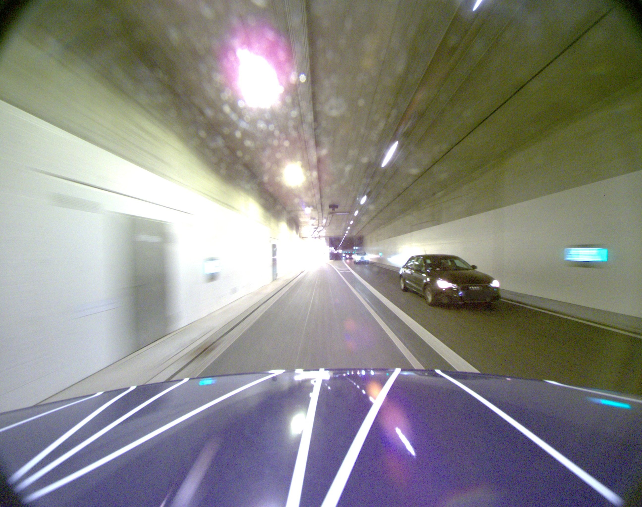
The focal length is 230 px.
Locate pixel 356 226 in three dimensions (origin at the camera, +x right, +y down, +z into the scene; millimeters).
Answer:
(4373, -3721, 28466)

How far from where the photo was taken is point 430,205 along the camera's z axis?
14.5 m

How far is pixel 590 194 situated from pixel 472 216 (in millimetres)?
4566

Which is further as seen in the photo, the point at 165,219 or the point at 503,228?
the point at 503,228

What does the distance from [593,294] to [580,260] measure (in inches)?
33.0

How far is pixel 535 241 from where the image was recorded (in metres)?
6.89

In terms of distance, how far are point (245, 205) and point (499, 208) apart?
9555 millimetres

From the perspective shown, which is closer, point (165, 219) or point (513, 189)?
point (165, 219)

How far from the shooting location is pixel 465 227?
10.6 metres

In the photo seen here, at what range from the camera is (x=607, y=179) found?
508cm

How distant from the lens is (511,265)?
779 centimetres

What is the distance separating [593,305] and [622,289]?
0.71 m

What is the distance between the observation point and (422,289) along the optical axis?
22.6 ft

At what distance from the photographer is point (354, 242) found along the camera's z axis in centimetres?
7892

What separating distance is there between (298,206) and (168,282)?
12.4 m

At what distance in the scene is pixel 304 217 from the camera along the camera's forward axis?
69.5 ft

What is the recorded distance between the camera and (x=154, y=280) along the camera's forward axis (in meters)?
4.08

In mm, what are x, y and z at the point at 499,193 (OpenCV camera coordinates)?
(6577, -2323, 8356)

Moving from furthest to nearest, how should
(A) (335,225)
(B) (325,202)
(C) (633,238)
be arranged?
(A) (335,225) → (B) (325,202) → (C) (633,238)

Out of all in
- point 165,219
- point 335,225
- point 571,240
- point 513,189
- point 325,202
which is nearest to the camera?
point 165,219

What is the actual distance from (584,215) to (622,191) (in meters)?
0.84

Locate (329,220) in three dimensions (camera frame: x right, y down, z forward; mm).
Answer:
(687, -3473, 22061)

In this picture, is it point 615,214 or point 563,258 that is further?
point 563,258
